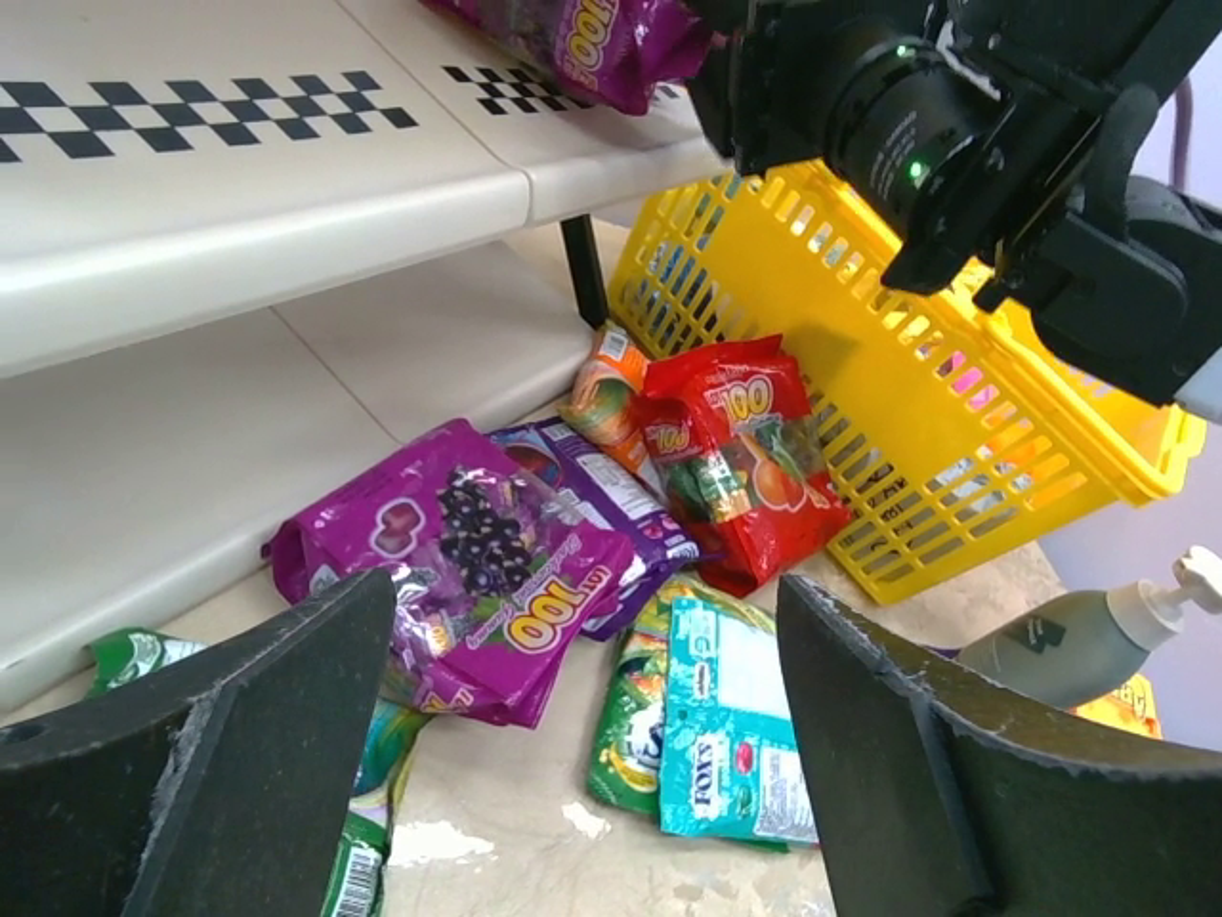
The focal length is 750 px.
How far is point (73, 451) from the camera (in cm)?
36.2
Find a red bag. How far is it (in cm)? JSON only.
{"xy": [722, 409], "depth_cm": 54.1}
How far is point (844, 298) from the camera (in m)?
0.533
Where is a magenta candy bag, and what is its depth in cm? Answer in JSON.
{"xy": [608, 48], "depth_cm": 34.4}
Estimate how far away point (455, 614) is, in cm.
37.1
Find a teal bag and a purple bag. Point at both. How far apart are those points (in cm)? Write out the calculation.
Teal bag: pixel (732, 765), depth ≈ 42.6 cm
Purple bag: pixel (499, 572), depth ≈ 39.6 cm
Gap in the image plane ≈ 17.3 cm
Depth gap = 42.6 − 39.6 = 3.0 cm
Total distance = √(gap in the image plane² + depth gap²) = √(17.3² + 3.0²) = 17.6 cm
